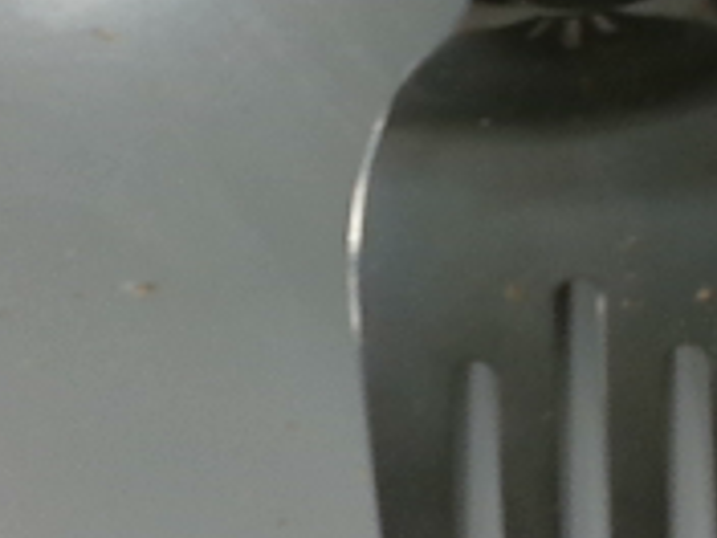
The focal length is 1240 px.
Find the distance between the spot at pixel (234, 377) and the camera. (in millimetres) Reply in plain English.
Looking through the camera, the spot at pixel (234, 377) is about 128 mm away.
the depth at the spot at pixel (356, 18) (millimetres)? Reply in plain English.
Measured from the camera, the spot at pixel (356, 18) is 112 mm away.
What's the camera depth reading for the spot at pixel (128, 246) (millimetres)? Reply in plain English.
Along the camera's viewing axis, the spot at pixel (128, 246) is 123 mm out.
